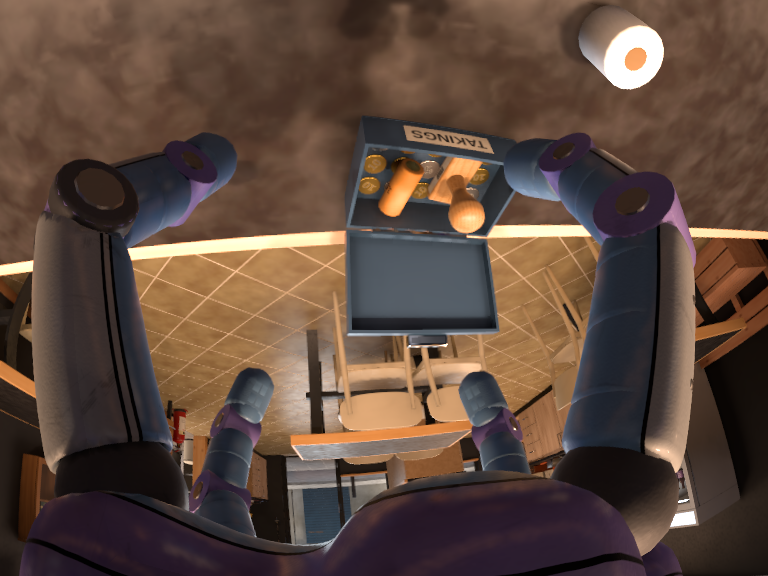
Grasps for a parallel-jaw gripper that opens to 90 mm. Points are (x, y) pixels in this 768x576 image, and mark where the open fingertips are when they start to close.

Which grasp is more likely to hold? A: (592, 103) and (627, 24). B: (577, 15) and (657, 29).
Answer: B

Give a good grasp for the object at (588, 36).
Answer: [[588, 75], [642, 7]]

